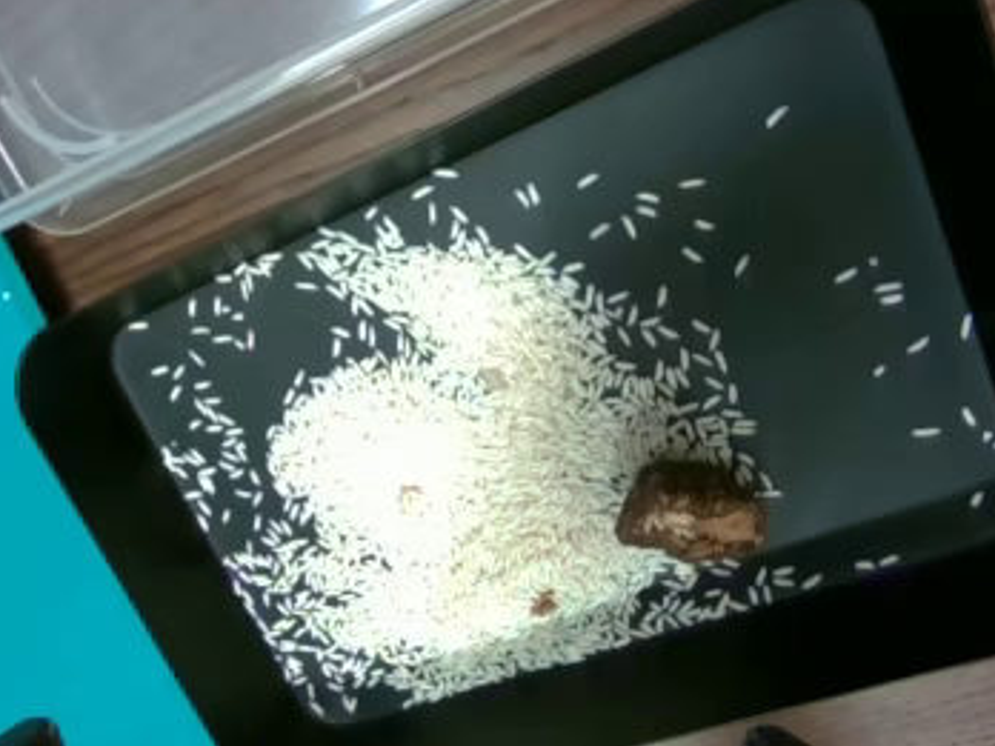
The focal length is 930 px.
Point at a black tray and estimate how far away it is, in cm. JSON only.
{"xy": [882, 178], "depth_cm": 24.7}
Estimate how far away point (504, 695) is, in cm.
32.5
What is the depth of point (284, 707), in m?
0.34
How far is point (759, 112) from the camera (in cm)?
24.7
